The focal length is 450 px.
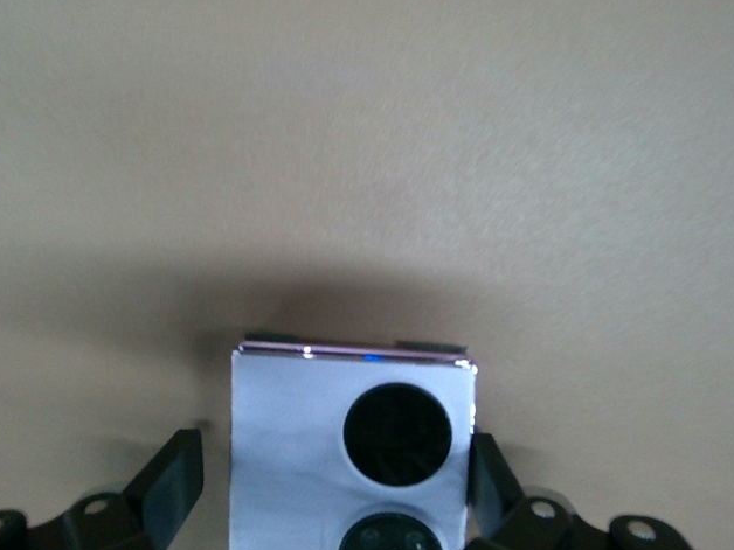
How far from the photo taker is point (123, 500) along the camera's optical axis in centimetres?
10.9

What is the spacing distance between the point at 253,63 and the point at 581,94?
10.6cm

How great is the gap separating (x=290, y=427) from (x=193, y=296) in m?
0.056

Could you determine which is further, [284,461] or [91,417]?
[91,417]

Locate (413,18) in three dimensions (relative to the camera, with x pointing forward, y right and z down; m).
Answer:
(0.144, 0.015, -0.082)

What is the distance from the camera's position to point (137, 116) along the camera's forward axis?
152mm

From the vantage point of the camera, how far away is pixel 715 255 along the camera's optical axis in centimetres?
14.2

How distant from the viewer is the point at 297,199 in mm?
150

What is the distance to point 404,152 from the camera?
0.481ft

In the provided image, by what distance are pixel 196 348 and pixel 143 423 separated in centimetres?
3.4

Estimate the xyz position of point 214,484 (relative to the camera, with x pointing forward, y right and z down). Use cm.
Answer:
(15.8, -5.4, 7.4)

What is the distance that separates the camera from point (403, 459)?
133 mm

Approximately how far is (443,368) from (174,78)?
12.8 cm

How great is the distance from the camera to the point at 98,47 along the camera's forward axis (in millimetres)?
151

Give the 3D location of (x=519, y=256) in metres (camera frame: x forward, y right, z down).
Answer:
(0.146, 0.049, -0.006)

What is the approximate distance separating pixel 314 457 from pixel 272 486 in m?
0.016

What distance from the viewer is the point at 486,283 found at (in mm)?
147

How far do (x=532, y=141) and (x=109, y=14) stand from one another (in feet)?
0.479

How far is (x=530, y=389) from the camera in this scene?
148mm
